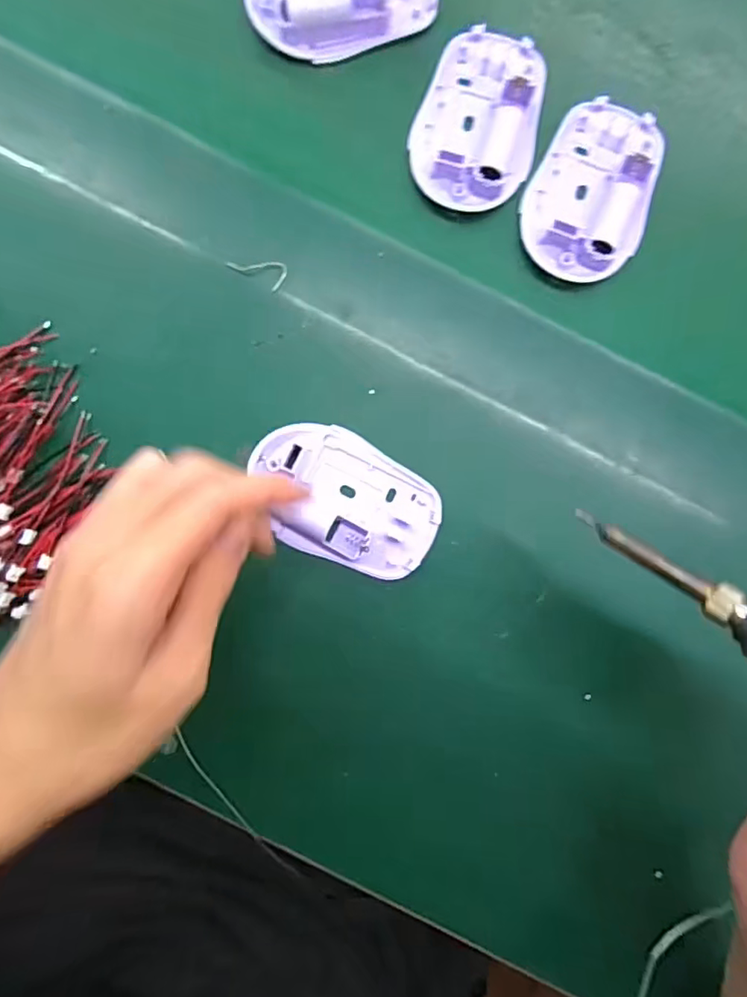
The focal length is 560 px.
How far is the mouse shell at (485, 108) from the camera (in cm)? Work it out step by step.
Opposite edges: (476, 25), (476, 214)
True span ≈ 9.6 cm
Apparent span = 214 − 25 = 189 px
Depth = focal length × true span ÷ apparent span = 560 × 9.6 ÷ 189 = 28.4 cm
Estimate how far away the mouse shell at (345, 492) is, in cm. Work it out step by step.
Opposite edges: (248, 460), (437, 535)
True span ≈ 10.2 cm
Apparent span = √((437 − 248)² + (535 − 460)²) = 203 px
Depth = focal length × true span ÷ apparent span = 560 × 10.2 ÷ 203 = 28.1 cm
